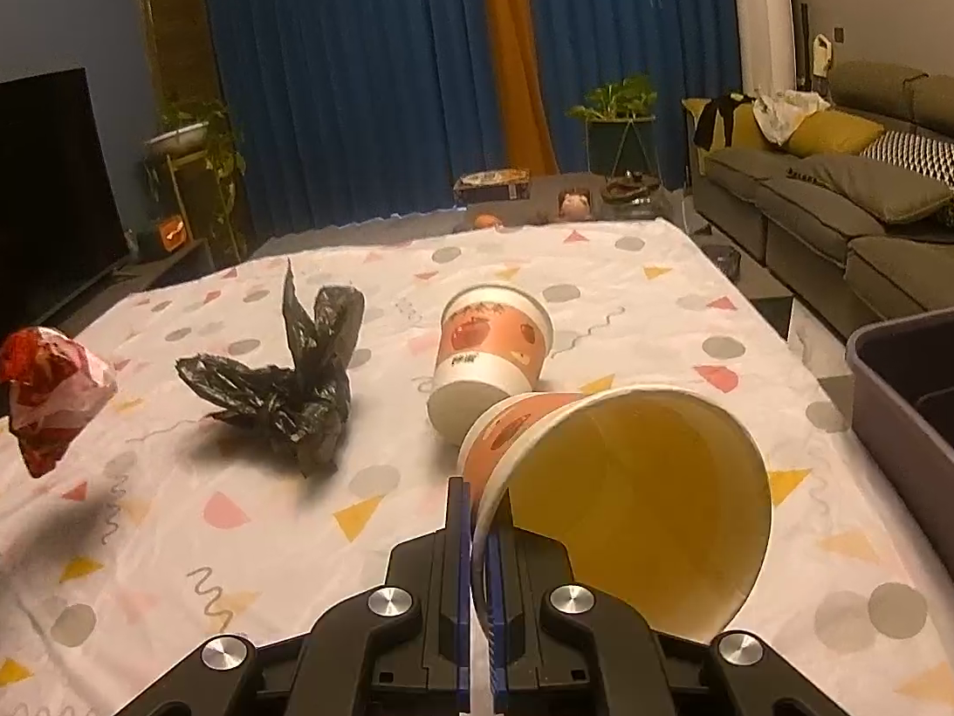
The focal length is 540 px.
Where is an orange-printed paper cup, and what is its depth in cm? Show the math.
Pixel: (495, 332)
Edges: (437, 357), (539, 374)
Size in the image = sqrt((539 - 437)**2 + (374 - 357)**2) = 103 px
Physical size ~ 5.6 cm
Depth = focal length * physical size / size in the image = 540 * 5.6 / 103 = 29.4 cm
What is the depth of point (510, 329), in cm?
29.3
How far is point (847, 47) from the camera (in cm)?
199.0
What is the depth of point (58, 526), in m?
0.267
